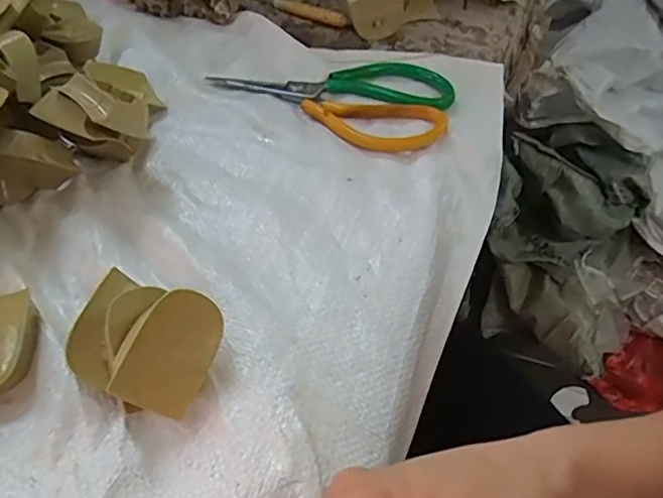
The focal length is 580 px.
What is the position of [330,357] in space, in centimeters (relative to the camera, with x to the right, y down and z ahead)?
(0.0, 5.8, 31.3)

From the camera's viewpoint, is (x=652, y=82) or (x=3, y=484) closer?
(x=3, y=484)

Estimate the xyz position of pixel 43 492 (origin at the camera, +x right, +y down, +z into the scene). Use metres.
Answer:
(-0.129, 0.109, 0.260)

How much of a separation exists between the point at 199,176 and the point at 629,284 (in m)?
0.857

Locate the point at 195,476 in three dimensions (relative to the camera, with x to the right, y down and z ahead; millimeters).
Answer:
(-62, 105, 267)

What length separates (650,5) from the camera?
91.5 centimetres

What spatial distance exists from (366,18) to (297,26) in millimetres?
70

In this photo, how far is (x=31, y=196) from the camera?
1.273ft

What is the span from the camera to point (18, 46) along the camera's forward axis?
38.8 cm

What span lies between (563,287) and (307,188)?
2.285 ft

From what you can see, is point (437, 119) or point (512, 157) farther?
point (512, 157)

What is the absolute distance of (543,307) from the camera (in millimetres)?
944

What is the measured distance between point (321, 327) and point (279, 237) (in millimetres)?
70

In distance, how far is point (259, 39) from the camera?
49.3 centimetres

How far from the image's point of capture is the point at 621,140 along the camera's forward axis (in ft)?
2.686

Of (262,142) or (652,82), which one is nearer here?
(262,142)

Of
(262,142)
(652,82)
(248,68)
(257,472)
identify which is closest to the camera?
(257,472)

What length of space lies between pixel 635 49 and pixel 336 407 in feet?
2.778

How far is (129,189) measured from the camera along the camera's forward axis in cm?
38.4

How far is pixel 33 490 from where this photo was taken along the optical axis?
260mm

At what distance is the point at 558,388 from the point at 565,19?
672mm

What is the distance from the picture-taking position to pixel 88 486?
0.854 ft

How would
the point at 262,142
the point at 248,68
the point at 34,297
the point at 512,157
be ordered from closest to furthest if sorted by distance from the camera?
the point at 34,297 → the point at 262,142 → the point at 248,68 → the point at 512,157
